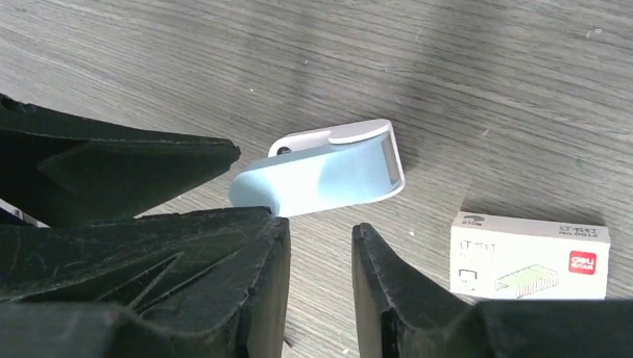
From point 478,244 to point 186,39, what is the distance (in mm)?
163

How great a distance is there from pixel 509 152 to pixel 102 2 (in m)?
0.213

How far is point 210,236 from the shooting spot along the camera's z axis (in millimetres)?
148

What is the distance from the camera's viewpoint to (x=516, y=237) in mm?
162

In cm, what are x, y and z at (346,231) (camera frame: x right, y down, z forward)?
(1.5, 2.5, 21.6)

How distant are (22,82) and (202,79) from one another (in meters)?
0.150

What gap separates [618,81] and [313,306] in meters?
0.174

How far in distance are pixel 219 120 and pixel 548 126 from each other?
0.489 ft

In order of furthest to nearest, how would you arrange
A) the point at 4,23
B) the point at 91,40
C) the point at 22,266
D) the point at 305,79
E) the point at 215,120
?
the point at 4,23
the point at 91,40
the point at 215,120
the point at 305,79
the point at 22,266

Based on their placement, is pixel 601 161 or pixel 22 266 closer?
pixel 22 266

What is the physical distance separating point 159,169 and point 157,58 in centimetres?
8.5

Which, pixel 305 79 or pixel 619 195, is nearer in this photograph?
pixel 619 195

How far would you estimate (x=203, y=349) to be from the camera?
0.049m

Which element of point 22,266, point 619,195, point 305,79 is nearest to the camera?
point 22,266

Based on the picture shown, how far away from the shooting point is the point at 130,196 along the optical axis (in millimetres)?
178

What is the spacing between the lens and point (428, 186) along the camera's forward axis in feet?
0.619

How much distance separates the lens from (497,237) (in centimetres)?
16.5

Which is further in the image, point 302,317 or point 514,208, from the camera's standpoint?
point 302,317

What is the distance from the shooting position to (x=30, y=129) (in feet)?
0.460

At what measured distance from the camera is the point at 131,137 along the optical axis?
0.162 meters

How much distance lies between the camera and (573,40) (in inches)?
5.76

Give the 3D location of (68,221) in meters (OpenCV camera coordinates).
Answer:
(-0.095, 0.016, 0.174)

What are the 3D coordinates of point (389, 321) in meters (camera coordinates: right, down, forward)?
(0.011, 0.021, 0.067)
